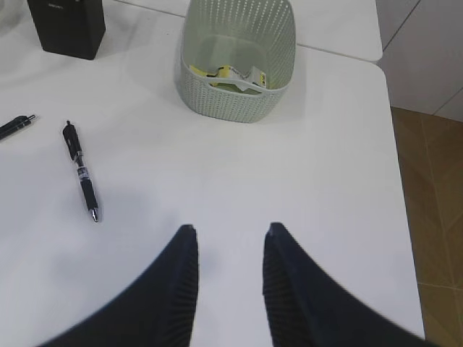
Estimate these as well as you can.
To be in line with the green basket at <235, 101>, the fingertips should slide 15 mm right.
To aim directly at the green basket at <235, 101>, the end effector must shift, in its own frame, down.
